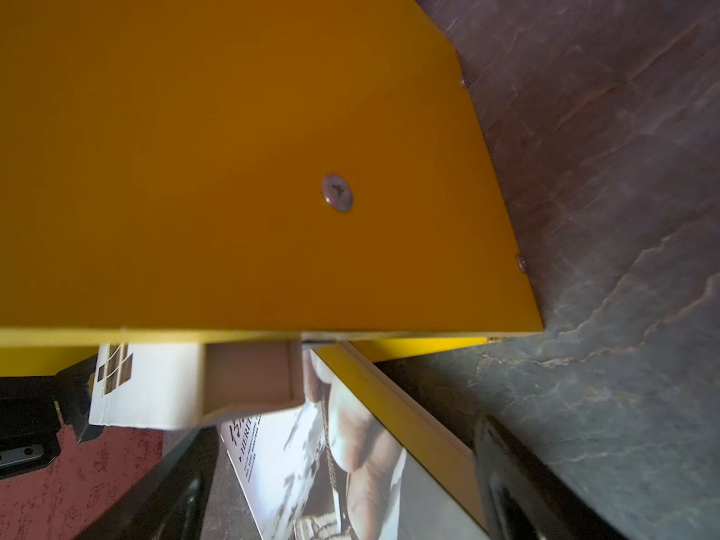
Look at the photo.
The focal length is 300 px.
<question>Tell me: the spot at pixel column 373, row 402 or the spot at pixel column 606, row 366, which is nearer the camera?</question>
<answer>The spot at pixel column 606, row 366</answer>
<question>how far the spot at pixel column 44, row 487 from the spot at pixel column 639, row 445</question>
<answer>~928 millimetres</answer>
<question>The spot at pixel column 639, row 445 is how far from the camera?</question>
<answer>~139 millimetres</answer>
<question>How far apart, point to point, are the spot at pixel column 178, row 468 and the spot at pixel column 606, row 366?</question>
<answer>~178 millimetres</answer>
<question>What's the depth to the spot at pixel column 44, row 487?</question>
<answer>~571 millimetres</answer>
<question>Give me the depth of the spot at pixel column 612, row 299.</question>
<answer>~151 millimetres</answer>
